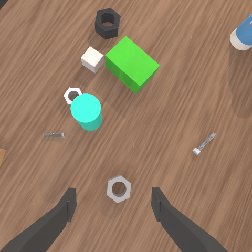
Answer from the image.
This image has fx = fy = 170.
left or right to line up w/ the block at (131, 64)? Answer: Right.
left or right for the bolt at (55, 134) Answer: Left.
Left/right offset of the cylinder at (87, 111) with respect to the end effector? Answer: Left 3.1 cm.
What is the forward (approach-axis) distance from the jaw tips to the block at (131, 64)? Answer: 12.4 cm.
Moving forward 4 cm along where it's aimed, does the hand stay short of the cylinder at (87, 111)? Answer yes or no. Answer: Yes.
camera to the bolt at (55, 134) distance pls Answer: 25.8 cm.
